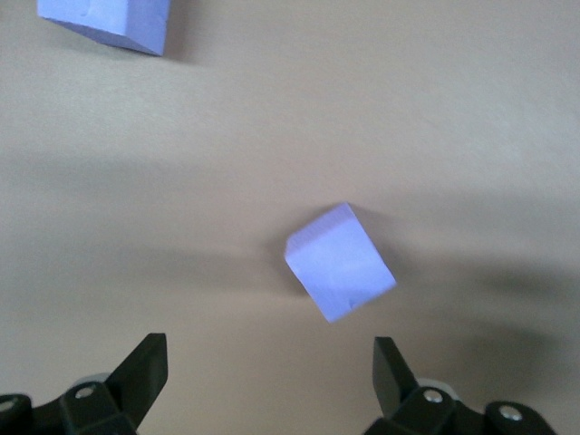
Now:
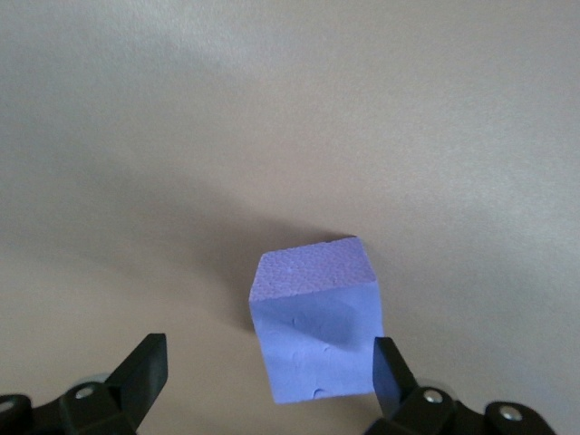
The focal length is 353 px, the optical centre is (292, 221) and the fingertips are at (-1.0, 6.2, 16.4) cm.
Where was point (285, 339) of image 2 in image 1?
[316, 274]
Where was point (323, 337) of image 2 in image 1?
[339, 263]
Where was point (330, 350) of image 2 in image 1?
[347, 270]
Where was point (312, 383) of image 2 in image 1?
[345, 298]
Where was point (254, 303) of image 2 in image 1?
[290, 262]
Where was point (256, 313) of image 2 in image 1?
[293, 266]
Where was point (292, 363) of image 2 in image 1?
[328, 290]
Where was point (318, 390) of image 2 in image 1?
[351, 302]
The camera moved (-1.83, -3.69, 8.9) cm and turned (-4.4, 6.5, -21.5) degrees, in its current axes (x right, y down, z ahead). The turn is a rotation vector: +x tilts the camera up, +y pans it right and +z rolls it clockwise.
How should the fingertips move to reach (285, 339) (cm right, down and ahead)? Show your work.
In image 1: (316, 274)
Lens distortion: small
With the camera's turn undone = (316, 274) rotated by (4.4, -6.5, 21.5) degrees = (261, 245)
Shift in y = 245 - 339 = -94 px
Pixels from centre = 245 - 221 = 24 px
Depth = (focal length · move down - pixels from centre · move ahead) / shift = (353 · (-3.69) - 24 · 8.9) / (-94) = (-1302.57 - 213.6) / (-94) = -1516.17 / (-94) = 16.1 cm
Right of the camera = (x - centre x) · depth / focal length = (285 - 292) · 16.1 / 353 = -0.3 cm
Down from the camera = (y - centre y) · depth / focal length = (339 - 221) · 16.1 / 353 = 5.4 cm
From the fingertips = (right, down, depth) - fingertips = (-0.3, 5.4, 16.1) - (-1.0, 6.2, 16.4) = (0.7, -0.8, -0.3) cm
Between the fingers? yes
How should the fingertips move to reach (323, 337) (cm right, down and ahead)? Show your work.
In image 1: (339, 263)
Lens distortion: small
With the camera's turn undone = (339, 263) rotated by (4.4, -6.5, 21.5) degrees = (286, 243)
Shift in y = 243 - 337 = -94 px
Pixels from centre = 243 - 221 = 22 px
Depth = (focal length · move down - pixels from centre · move ahead) / shift = (353 · (-3.69) - 22 · 8.9) / (-94) = (-1302.57 - 195.8) / (-94) = -1498.37 / (-94) = 15.9 cm
Right of the camera = (x - centre x) · depth / focal length = (323 - 292) · 15.9 / 353 = 1.4 cm
Down from the camera = (y - centre y) · depth / focal length = (337 - 221) · 15.9 / 353 = 5.2 cm
From the fingertips = (right, down, depth) - fingertips = (1.4, 5.2, 15.9) - (-1.0, 6.2, 16.4) = (2.4, -1.0, -0.5) cm
Between the fingers? maybe
